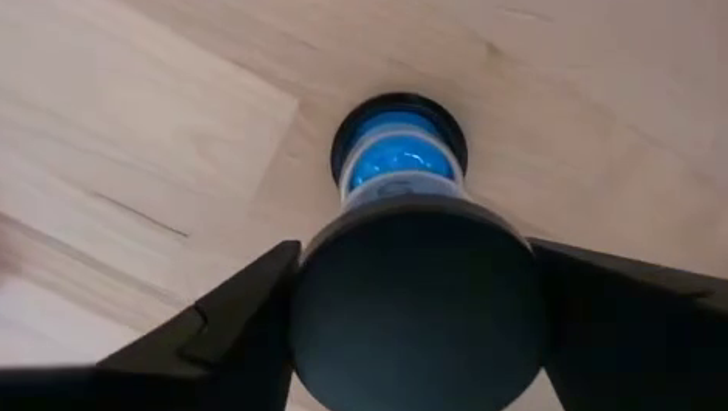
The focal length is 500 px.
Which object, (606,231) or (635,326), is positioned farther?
(606,231)

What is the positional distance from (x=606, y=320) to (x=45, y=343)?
22.2 cm

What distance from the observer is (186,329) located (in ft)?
0.223

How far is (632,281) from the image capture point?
0.240 ft

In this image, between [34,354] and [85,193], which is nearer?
[85,193]

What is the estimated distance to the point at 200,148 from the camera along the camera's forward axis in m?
0.178

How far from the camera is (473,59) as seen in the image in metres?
0.163

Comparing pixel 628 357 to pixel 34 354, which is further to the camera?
pixel 34 354

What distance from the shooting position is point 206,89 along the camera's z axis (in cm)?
16.9

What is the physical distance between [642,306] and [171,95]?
0.155 metres

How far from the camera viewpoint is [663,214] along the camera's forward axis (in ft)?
0.596

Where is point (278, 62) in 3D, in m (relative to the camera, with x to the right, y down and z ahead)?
(-0.028, -0.047, 0.165)

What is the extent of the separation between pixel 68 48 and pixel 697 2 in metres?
0.204

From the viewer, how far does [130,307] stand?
0.205 meters

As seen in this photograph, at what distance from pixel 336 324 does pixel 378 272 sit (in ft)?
0.039

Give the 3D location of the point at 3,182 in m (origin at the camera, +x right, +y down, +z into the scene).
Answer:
(-0.133, -0.009, 0.185)

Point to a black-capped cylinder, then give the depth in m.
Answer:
(415,312), 0.086 m

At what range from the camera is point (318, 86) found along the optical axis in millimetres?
168

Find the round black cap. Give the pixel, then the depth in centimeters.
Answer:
(415, 366), 8.9 centimeters
